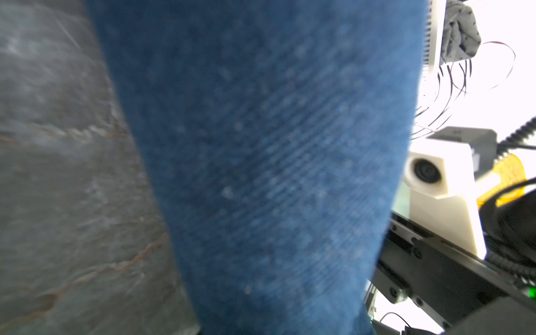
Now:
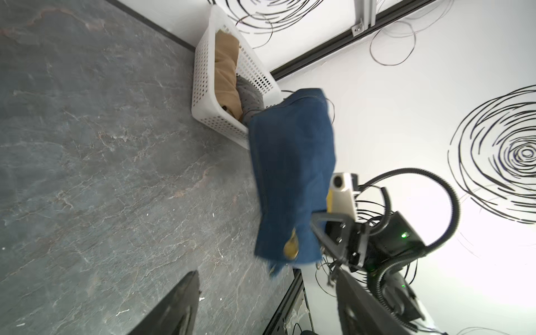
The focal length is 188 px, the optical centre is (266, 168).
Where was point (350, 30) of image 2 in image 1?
out of view
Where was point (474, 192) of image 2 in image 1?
out of view
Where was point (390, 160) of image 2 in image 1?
out of view
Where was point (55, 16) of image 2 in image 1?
out of view
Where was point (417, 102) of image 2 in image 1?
out of view
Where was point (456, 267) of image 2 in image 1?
out of view
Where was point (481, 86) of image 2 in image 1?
out of view
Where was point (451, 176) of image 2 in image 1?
out of view
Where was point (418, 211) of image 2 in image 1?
out of view
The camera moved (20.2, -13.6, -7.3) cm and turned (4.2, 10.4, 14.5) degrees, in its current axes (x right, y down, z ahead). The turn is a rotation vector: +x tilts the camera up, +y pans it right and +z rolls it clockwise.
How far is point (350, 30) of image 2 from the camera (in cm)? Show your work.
In image 1: out of view, so can't triangulate
Depth by eye ≈ 60.8 cm
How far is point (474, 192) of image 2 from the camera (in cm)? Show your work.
In image 1: out of view, so can't triangulate
Depth by eye ≈ 52.6 cm
